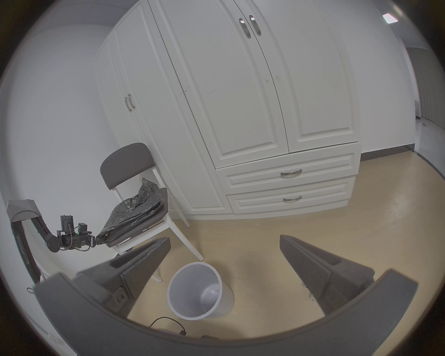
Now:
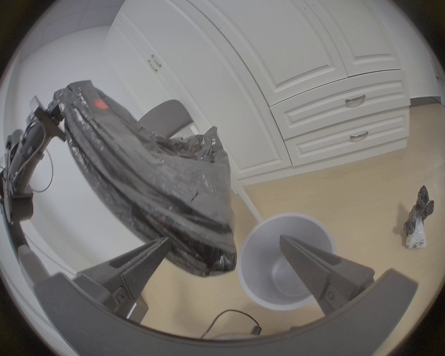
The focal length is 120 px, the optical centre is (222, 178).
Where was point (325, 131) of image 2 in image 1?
[260, 193]
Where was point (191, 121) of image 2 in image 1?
[153, 165]
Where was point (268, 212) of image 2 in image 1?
[208, 249]
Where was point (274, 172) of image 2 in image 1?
[219, 215]
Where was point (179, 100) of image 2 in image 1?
[145, 144]
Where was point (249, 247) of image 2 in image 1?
[178, 279]
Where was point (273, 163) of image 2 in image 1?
[218, 209]
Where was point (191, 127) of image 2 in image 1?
[153, 170]
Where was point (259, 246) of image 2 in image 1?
[186, 279]
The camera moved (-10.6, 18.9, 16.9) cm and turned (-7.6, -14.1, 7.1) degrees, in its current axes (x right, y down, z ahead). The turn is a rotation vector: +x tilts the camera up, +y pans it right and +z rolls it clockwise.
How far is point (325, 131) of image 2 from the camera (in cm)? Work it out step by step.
Match in image 1: (260, 193)
Lens distortion: too large to triangulate
Depth ≈ 44.5 cm
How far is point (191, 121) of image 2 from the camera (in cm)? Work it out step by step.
Match in image 1: (153, 165)
Lens distortion: too large to triangulate
Depth ≈ 64.6 cm
